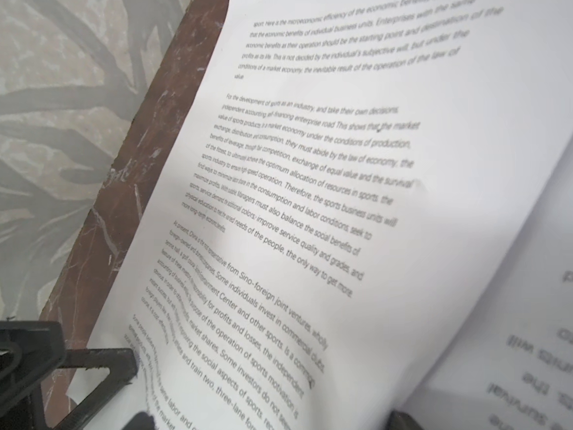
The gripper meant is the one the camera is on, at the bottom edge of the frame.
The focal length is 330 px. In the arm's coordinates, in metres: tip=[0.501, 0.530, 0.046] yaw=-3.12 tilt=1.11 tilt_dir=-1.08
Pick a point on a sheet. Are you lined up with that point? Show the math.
Sheet: at (405, 70)
Where the gripper would land if it went straight down: (315, 425)
Offset right in the picture ~ 0.054 m
Offset up in the picture ~ 0.116 m
Picture right, in the arm's axes = (cos(yaw), sin(yaw)) = (cos(-3.12), sin(-3.12)) = (-1.000, -0.022)
Picture up, in the arm's axes = (-sin(yaw), cos(yaw)) = (0.022, -1.000)
Move = offset right * picture right + offset up * picture up = 0.054 * (-1.000, -0.022) + 0.116 * (0.022, -1.000) = (-0.051, -0.117) m
New position = tip + move = (0.501, 0.530) + (-0.051, -0.117) = (0.450, 0.413) m
Length of the move = sqrt((-0.051)**2 + (-0.117)**2) = 0.128 m
Lined up (within 0.02 m)? 0.128 >= 0.02, so no
